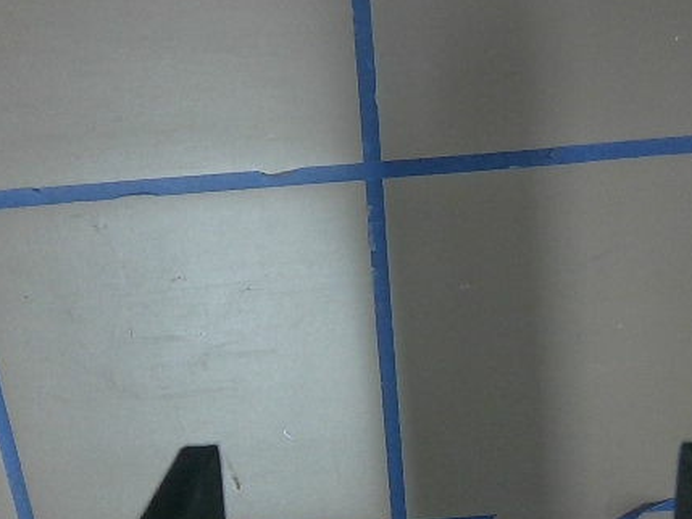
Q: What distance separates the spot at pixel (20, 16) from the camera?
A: 16.1 inches
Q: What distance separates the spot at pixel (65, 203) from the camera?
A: 16.9 inches
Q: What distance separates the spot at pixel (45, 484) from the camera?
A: 18.5 inches
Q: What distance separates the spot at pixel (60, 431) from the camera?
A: 18.2 inches
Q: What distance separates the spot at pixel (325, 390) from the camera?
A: 17.8 inches
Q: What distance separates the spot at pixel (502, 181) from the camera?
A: 16.6 inches
